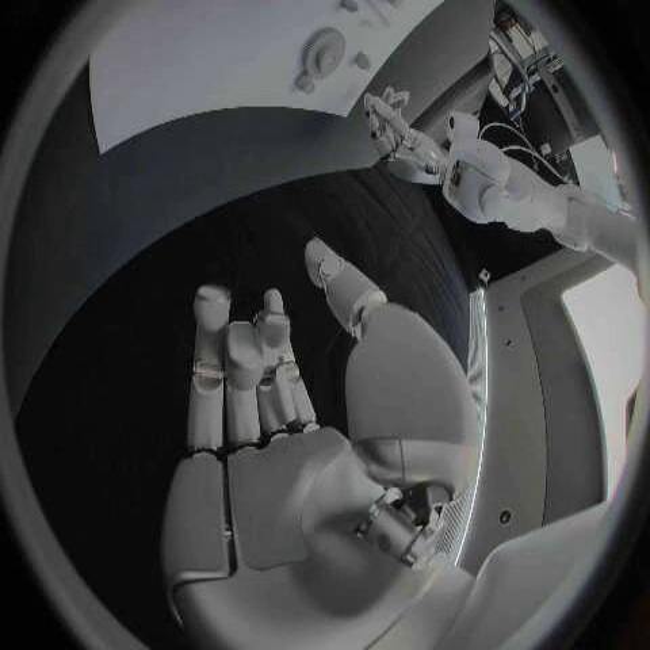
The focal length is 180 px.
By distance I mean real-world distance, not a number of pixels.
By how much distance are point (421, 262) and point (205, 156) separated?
7.703ft

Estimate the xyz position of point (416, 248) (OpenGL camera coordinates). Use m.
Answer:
(1.175, 0.738, -1.980)

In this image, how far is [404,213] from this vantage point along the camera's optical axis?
6.464ft

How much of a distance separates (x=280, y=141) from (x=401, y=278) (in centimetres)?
166.6

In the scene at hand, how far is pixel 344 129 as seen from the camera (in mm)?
326

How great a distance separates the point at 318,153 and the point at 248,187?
0.185m

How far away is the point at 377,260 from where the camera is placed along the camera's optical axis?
1.478 m

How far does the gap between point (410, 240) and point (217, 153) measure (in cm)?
222.0

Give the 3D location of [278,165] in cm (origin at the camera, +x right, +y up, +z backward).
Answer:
(-8.1, 24.7, -30.2)

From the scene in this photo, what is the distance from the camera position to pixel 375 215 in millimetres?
1595

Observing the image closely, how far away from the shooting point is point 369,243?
1453 mm

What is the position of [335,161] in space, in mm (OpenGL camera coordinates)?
(44, 372, -445)

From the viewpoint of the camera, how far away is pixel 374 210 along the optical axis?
160.3 cm

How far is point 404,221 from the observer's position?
1.922m

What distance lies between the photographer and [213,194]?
0.237 m

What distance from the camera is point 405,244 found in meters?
1.830

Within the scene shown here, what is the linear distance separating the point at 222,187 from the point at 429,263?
2567 mm

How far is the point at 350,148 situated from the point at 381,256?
1.194m
